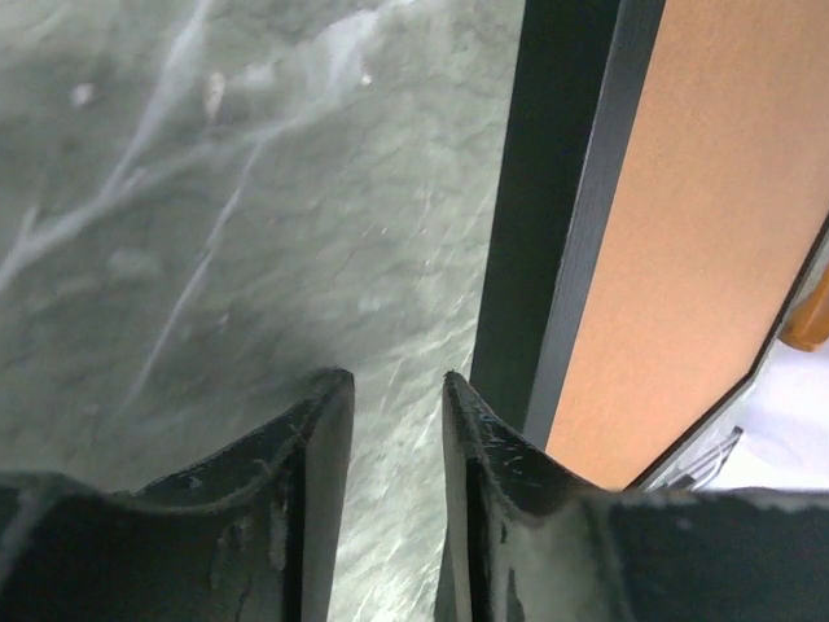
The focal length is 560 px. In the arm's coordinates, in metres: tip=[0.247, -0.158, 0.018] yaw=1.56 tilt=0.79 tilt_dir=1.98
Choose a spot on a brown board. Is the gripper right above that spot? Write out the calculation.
Brown board: pixel (772, 71)
Going straight down, the gripper lands at: (370, 361)
Gap right in the image ~ 0.179 m
Gap up in the image ~ 0.058 m
Image right, in the arm's axes = (cos(yaw), sin(yaw)) = (cos(1.56), sin(1.56)) = (0.011, 1.000)
Image up, in the arm's axes = (-sin(yaw), cos(yaw)) = (-1.000, 0.011)
Move = gap right * image right + gap up * image up = 0.179 * (0.011, 1.000) + 0.058 * (-1.000, 0.011) = (-0.056, 0.180) m
Goal = tip + move = (0.247, -0.158) + (-0.056, 0.180) = (0.191, 0.022) m
Distance to move = sqrt((-0.056)**2 + 0.180**2) = 0.189 m
Lined up (within 0.02 m)? 0.189 >= 0.02, so no
